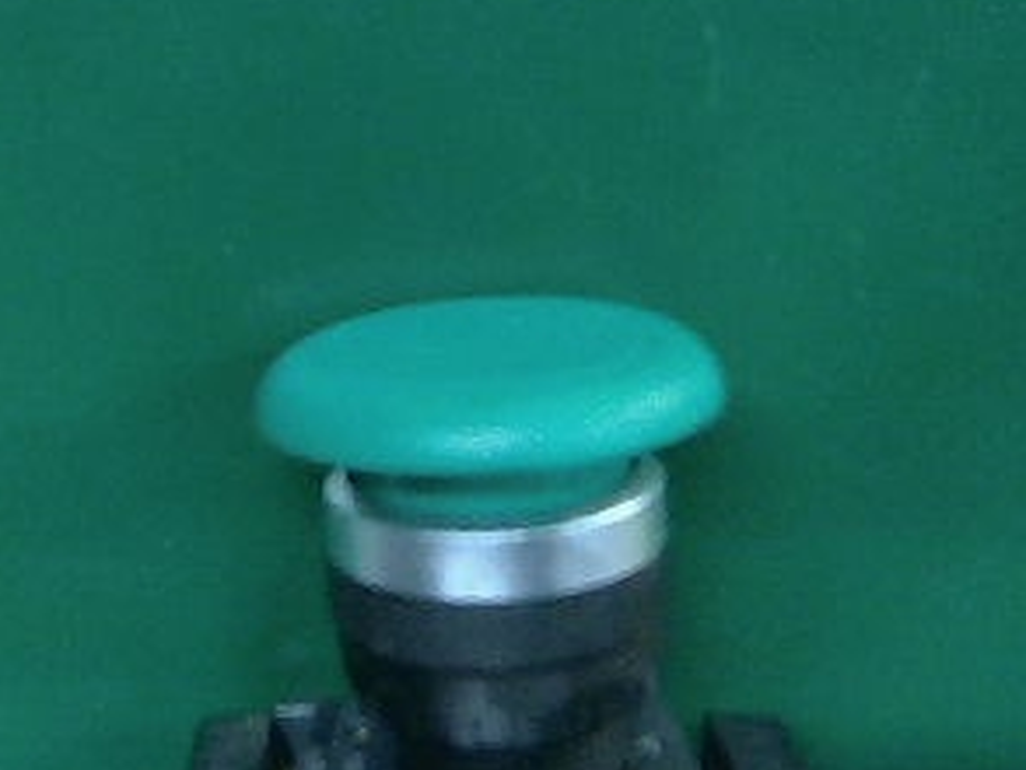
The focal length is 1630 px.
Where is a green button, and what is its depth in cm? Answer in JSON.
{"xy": [481, 411], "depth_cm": 13.0}
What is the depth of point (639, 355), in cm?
13.8
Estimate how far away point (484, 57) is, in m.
0.145
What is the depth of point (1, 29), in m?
0.143
